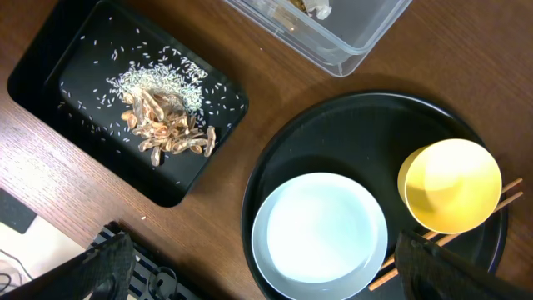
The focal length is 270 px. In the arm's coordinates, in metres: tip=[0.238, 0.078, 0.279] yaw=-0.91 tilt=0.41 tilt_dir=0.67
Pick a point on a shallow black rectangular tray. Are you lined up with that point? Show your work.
Shallow black rectangular tray: at (92, 28)
Spot straight below the gripper: (268, 165)
Error right in the picture: about -0.247 m
Error up in the picture: about 0.189 m
Picture right, in the arm's axes = (cos(yaw), sin(yaw)) = (cos(-0.91), sin(-0.91)) = (0.614, -0.790)
Picture up, in the arm's axes = (-sin(yaw), cos(yaw)) = (0.790, 0.614)
Move = error right * picture right + error up * picture up = -0.247 * (0.614, -0.790) + 0.189 * (0.790, 0.614) = (-0.002, 0.311) m
New position = tip + move = (0.238, 0.078) + (-0.002, 0.311) = (0.236, 0.389) m
Length of the move = sqrt((-0.002)^2 + 0.311^2) = 0.311 m
Lined up (within 0.02 m)? 0.311 >= 0.02, so no
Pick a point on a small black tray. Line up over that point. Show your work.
Small black tray: at (352, 137)
Spot straight below the gripper: (268, 165)
Error right in the picture: about 0.118 m
Error up in the picture: about 0.038 m
Picture right, in the arm's axes = (cos(yaw), sin(yaw)) = (cos(-0.91), sin(-0.91)) = (0.614, -0.790)
Picture up, in the arm's axes = (-sin(yaw), cos(yaw)) = (0.790, 0.614)
Move = error right * picture right + error up * picture up = 0.118 * (0.614, -0.790) + 0.038 * (0.790, 0.614) = (0.102, -0.070) m
New position = tip + move = (0.238, 0.078) + (0.102, -0.070) = (0.340, 0.008) m
Length of the move = sqrt(0.102^2 + (-0.070)^2) = 0.124 m
Already lined up (within 0.02 m)? 0.124 >= 0.02, so no
